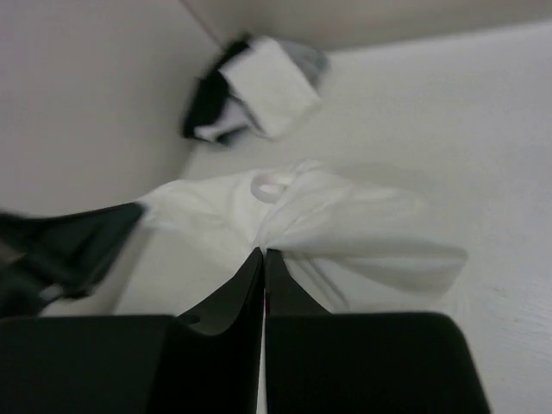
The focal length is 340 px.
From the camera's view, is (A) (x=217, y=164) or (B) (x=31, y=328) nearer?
(B) (x=31, y=328)

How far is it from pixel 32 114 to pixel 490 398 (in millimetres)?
756

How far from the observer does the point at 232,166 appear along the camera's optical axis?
611 millimetres

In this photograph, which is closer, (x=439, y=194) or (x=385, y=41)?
(x=439, y=194)

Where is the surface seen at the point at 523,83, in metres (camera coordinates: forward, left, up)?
(0.389, -0.287, 0.147)

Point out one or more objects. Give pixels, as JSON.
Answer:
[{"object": "cloth", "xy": [363, 229]}]

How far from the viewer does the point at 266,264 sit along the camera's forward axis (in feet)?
0.398

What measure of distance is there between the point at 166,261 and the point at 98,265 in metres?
0.335

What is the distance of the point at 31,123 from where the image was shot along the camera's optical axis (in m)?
0.581

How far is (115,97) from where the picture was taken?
2.258 feet

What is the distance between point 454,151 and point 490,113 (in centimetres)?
6.0

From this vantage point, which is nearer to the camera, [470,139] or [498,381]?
[498,381]

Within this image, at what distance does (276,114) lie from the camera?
1.938 feet

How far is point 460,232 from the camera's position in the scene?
0.368m

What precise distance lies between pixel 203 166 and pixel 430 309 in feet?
1.537

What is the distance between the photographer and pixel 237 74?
0.594 metres

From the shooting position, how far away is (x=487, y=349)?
317mm

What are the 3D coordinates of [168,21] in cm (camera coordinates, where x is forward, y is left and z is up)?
(75.8, 24.6, 42.6)
